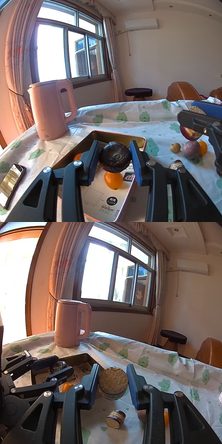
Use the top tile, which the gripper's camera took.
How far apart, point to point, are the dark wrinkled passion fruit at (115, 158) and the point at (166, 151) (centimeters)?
Measured in 3D, the distance from the dark wrinkled passion fruit at (115, 158) to the point at (166, 151) is 19.4 cm.
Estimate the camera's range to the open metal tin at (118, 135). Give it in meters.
The open metal tin at (118, 135) lies at roughly 0.257 m from the camera.
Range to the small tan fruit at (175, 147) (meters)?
In camera coordinates, the small tan fruit at (175, 147) has a depth of 0.209 m.
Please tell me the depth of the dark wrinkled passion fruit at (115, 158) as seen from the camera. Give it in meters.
Looking through the camera, the dark wrinkled passion fruit at (115, 158) is about 0.098 m away.
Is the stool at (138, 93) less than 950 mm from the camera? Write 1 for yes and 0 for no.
0
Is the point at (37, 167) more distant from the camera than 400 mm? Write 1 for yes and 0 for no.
0
